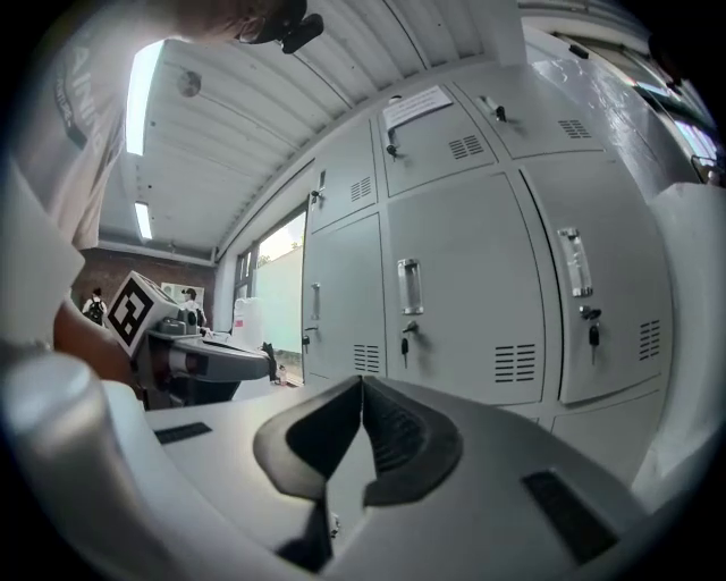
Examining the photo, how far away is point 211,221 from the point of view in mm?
2408

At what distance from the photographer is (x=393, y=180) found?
0.390 metres

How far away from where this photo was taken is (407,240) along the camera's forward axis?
348 millimetres

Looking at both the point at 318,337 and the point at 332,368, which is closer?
the point at 332,368

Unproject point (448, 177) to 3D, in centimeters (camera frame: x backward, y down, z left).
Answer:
(-30.9, -24.4, -18.2)

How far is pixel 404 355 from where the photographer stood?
0.321 meters

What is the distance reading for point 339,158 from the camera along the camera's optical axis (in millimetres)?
532

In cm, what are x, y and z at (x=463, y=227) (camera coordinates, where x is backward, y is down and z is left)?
(-28.5, -11.8, -18.6)

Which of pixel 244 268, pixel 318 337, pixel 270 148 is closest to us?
pixel 318 337

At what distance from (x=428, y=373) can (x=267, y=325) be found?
2.406m

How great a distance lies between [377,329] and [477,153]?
450 mm

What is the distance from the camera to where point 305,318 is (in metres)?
0.510

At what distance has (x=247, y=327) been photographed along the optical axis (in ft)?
4.090

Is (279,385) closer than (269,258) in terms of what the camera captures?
Yes

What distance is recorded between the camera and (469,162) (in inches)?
11.17

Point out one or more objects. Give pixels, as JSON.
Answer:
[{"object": "paper label", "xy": [415, 106]}]

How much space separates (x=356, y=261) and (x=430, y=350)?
263mm

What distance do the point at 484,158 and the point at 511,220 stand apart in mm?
160
